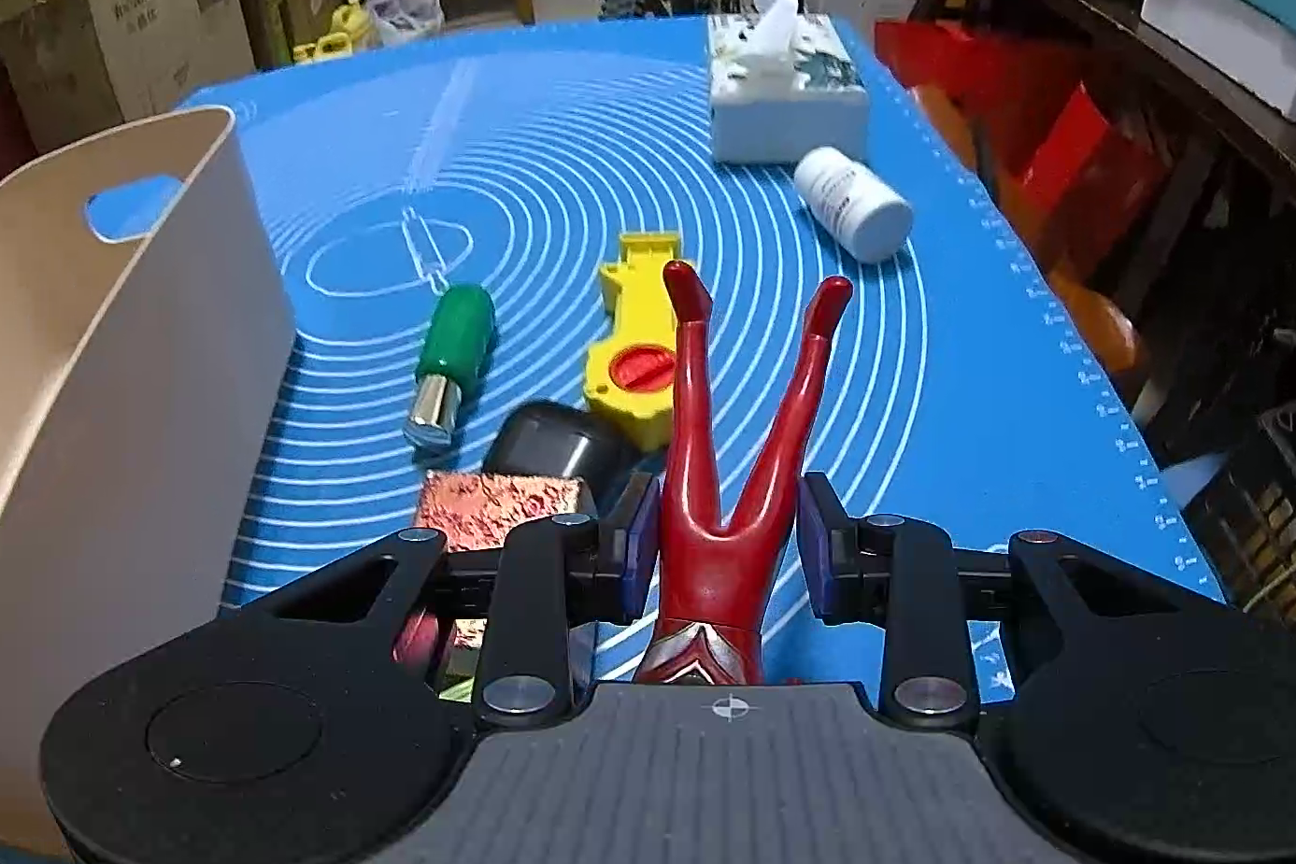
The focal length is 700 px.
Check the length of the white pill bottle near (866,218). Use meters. Around 0.070 meters
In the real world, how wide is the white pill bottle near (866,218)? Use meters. Around 0.037 meters
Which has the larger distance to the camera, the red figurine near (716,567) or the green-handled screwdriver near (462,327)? The green-handled screwdriver
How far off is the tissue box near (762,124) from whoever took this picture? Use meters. Around 0.389 meters
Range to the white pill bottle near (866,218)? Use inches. Around 12.6 inches
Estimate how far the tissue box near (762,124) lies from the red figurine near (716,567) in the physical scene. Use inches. Around 12.5 inches
